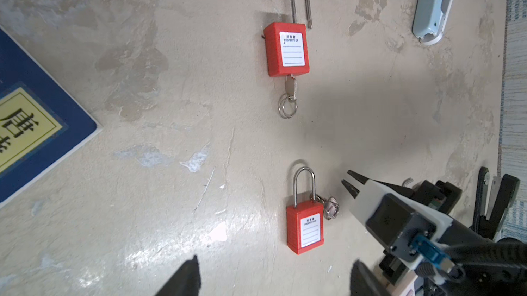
Question: In this photo, would you say the silver shackle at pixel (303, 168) is down or up from the long-shackled padlock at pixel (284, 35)?
Answer: down

Question: Is the gripper to the right of the silver shackle? Write 1 for yes and 0 for no.
Answer: 0

Question: Seen in this image, does the gripper lie right or left of the long-shackled padlock?
Answer: left

